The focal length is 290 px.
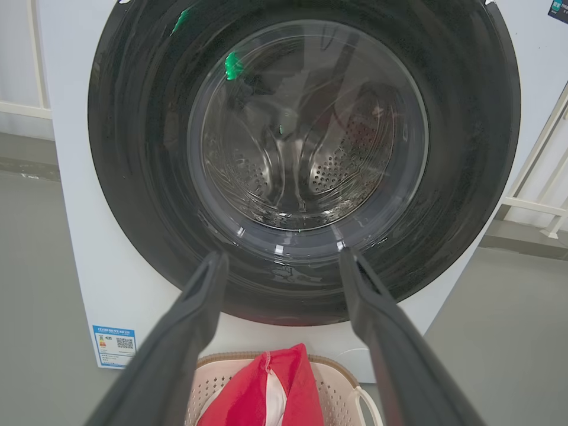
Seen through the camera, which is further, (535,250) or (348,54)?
(535,250)

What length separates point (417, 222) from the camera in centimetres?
36.2

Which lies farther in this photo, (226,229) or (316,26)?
(226,229)

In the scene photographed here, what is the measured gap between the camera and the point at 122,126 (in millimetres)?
283

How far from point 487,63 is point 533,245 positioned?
120.9 centimetres

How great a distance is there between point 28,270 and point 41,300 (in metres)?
0.12

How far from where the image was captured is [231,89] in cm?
31.7

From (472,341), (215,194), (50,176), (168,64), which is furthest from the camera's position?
(50,176)

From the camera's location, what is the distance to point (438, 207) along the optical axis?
34.4 centimetres

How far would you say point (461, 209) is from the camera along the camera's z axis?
1.111ft

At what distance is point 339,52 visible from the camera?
0.990 feet

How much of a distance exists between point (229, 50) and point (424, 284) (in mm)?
373

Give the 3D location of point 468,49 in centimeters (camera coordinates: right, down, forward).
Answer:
(17.4, -15.4, 26.0)

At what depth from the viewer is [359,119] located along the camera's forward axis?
34.5 centimetres

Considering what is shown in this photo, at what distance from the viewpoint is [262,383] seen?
42.0 cm

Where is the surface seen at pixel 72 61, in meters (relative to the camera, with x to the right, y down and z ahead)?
(-0.204, -0.146, 0.275)

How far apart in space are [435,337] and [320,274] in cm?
50.6

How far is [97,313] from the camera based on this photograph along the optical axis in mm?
450

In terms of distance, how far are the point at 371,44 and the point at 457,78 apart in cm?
9.3

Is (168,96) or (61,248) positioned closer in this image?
(168,96)

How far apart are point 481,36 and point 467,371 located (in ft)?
2.27

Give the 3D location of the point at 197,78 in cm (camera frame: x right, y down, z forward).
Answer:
(-8.8, -13.8, 29.5)

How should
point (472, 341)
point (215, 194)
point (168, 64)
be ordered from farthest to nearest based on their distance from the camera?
point (472, 341), point (215, 194), point (168, 64)
